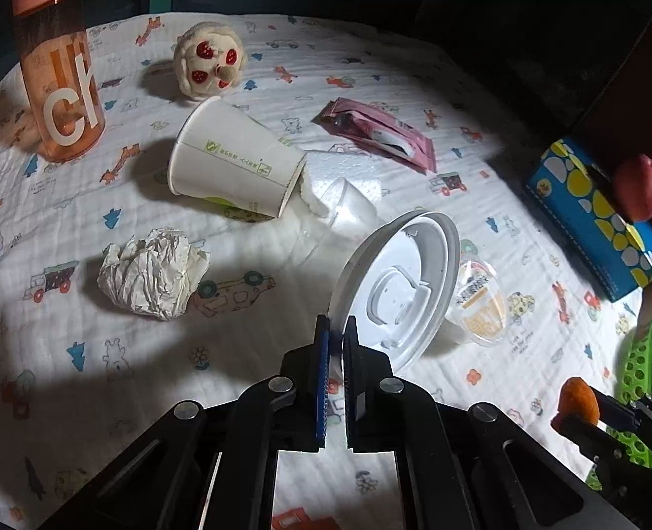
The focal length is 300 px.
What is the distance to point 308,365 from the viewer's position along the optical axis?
0.092m

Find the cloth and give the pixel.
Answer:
(88, 373)

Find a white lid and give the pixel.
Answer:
[396,285]

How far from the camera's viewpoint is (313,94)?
325 mm

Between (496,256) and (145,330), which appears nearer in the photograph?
(145,330)

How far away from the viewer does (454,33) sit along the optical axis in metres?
0.542

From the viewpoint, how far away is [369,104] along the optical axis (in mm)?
343

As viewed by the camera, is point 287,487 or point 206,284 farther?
point 206,284

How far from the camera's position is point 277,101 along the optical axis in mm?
303

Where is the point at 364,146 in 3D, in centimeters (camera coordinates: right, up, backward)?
(3.9, 12.2, -29.4)

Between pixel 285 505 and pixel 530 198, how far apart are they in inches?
16.45

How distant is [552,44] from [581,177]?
0.403 meters

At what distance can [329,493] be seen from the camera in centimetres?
13.9

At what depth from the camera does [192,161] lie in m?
0.177

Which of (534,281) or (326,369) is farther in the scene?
(534,281)

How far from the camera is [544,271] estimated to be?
0.268 meters

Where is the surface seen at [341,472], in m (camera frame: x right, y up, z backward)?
(0.008, -0.122, -0.148)

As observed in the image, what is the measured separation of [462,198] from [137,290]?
0.296m

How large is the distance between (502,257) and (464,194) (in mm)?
80
